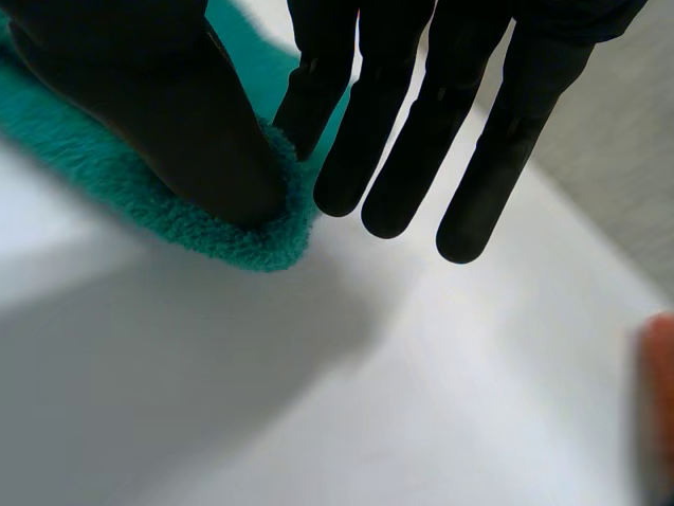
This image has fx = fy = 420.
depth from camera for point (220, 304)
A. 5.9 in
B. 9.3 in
A

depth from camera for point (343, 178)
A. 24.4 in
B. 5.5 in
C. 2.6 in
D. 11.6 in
B

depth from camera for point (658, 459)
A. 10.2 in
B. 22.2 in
A

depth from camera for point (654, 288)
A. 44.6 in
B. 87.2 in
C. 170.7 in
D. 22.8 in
D

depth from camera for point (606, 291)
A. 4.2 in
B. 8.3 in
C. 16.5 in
C

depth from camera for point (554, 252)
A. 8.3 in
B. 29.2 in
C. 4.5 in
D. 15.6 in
D

